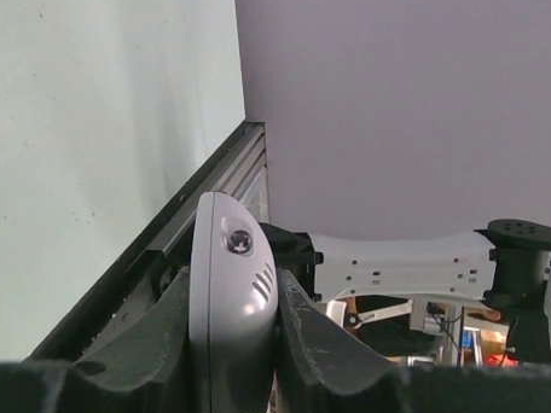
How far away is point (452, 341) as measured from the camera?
104.7cm

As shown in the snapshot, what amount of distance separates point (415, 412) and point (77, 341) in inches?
15.26

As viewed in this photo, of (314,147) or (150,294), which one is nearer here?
(150,294)

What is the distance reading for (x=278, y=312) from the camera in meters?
0.112

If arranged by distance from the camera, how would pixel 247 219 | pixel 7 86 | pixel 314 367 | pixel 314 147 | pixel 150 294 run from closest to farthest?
pixel 314 367
pixel 247 219
pixel 7 86
pixel 150 294
pixel 314 147

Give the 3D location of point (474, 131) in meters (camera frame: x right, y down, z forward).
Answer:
(0.295, -0.113, 0.724)

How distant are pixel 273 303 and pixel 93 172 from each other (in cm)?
30.9

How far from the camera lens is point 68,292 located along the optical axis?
35.6cm

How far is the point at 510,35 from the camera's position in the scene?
0.649 metres

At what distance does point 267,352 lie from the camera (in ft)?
0.345

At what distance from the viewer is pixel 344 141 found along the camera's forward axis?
783 mm

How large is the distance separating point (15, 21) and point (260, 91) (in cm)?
51.6

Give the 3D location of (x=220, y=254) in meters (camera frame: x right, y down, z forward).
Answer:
(-0.013, 0.011, 0.106)

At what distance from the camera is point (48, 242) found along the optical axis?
330 millimetres

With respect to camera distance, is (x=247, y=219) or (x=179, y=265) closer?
(x=247, y=219)

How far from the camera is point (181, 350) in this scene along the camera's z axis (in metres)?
0.090

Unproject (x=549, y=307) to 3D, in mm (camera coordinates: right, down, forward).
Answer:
(249, 92, 444)

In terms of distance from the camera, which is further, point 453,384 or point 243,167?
point 243,167

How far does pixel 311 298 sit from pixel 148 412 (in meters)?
0.459

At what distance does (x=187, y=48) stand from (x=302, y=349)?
0.487m

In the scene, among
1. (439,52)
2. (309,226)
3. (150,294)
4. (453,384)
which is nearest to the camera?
(453,384)

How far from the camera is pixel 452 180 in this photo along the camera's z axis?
0.771 meters

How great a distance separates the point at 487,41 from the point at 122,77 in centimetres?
50.7
